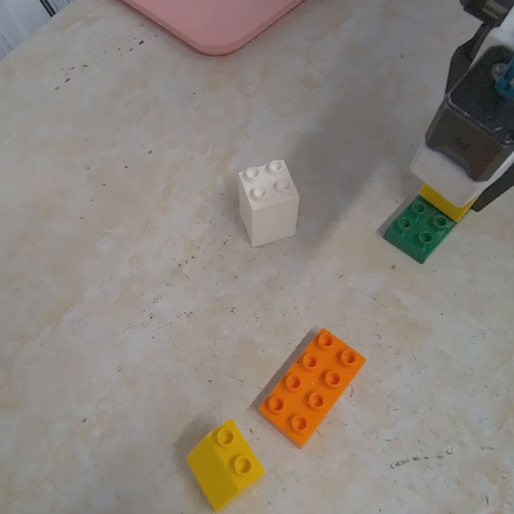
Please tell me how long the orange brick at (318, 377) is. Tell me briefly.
Approximately 6.2cm.

